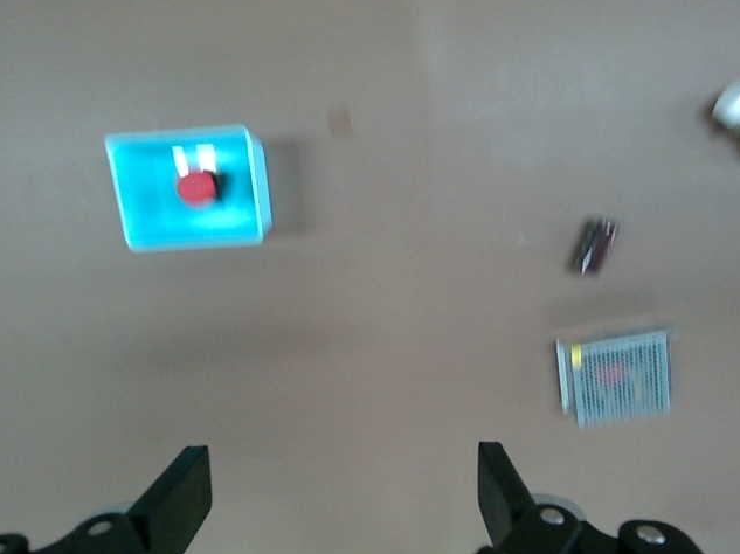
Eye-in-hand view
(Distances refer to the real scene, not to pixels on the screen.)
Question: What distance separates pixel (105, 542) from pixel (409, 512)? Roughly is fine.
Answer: 60cm

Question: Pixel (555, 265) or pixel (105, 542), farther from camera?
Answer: pixel (555, 265)

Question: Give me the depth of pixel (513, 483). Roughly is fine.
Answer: 12cm

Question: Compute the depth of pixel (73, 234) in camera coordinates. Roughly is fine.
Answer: 55cm

